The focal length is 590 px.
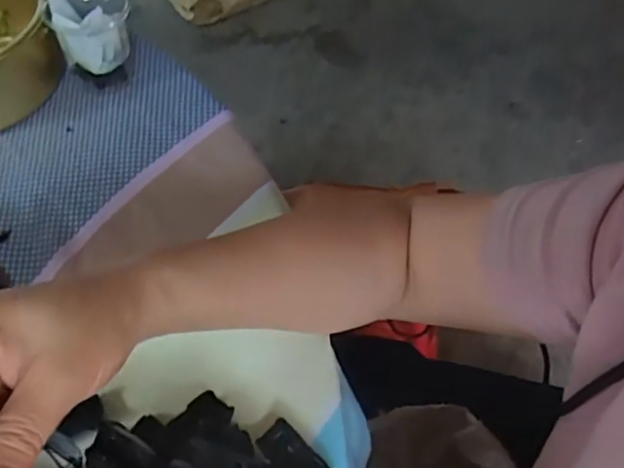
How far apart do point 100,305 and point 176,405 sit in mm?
132

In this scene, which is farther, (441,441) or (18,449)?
(441,441)

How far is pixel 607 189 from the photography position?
285 millimetres

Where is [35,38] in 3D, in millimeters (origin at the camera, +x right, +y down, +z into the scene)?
(-240, -170, 496)

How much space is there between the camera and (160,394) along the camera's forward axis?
34.9 cm

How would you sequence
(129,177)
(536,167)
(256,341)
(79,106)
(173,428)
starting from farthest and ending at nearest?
(536,167), (79,106), (129,177), (256,341), (173,428)

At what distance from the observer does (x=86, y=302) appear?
23.3 centimetres

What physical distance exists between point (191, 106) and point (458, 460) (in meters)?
0.390

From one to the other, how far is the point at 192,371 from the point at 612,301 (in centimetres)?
22.8

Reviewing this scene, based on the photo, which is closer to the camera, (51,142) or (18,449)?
(18,449)

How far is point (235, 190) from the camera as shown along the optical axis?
1.498ft

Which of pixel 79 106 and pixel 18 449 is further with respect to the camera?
pixel 79 106

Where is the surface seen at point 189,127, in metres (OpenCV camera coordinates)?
(-0.104, -0.089, 0.491)

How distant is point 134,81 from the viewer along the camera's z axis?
0.538 m

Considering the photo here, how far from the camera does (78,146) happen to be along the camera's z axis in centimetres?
47.9

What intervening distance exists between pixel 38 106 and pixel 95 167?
4.64 inches

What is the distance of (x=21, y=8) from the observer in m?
0.573

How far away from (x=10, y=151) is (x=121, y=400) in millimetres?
261

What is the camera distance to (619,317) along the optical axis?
0.268 metres

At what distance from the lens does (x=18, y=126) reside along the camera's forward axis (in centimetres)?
50.4

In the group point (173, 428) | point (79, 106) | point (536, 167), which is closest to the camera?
point (173, 428)

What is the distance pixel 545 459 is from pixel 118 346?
26.8 cm

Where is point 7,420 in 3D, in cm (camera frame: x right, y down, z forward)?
(-10.8, 6.6, 20.3)
